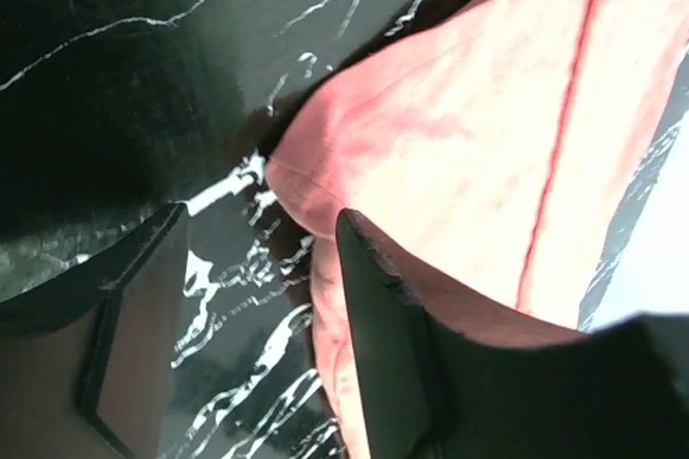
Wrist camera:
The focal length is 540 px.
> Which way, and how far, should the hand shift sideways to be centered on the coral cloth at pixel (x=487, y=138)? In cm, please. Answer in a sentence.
The arm's lateral step to align the jaws with the coral cloth at pixel (x=487, y=138) is 10.6 cm to the right.
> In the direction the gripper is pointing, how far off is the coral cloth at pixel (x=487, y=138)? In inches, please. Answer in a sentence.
The fingertips would draw even with the coral cloth at pixel (x=487, y=138) after a forward move of 3.6 in.
